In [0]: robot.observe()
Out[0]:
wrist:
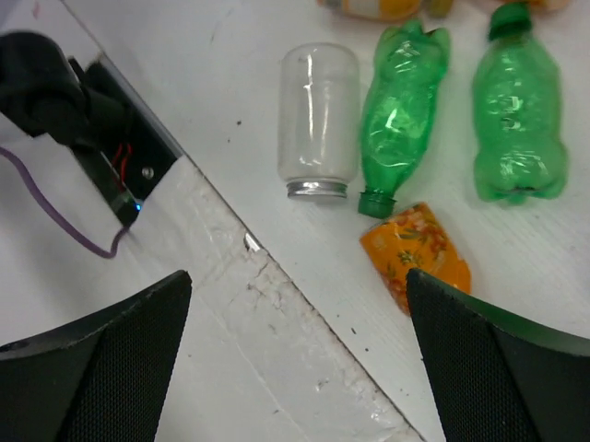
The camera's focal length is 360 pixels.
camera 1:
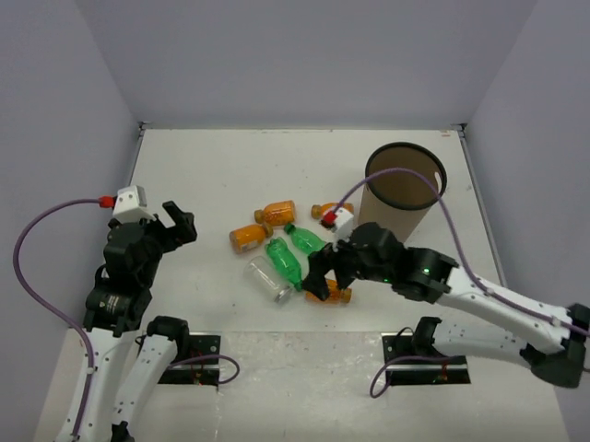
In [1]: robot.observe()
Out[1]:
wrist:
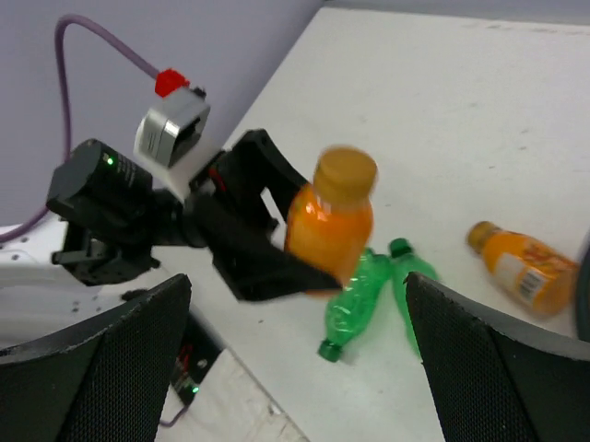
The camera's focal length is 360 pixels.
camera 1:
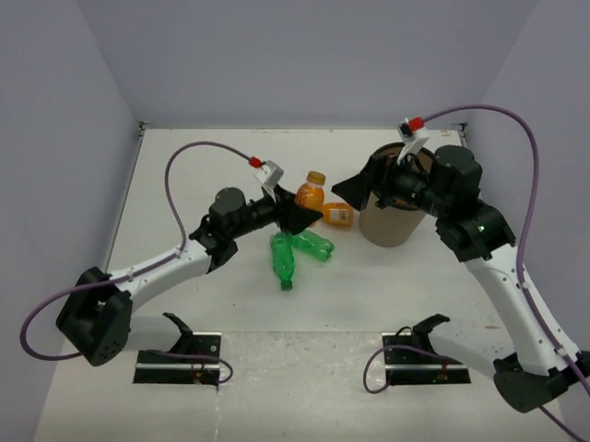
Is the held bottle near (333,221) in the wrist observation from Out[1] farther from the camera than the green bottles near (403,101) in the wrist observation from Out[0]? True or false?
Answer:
false
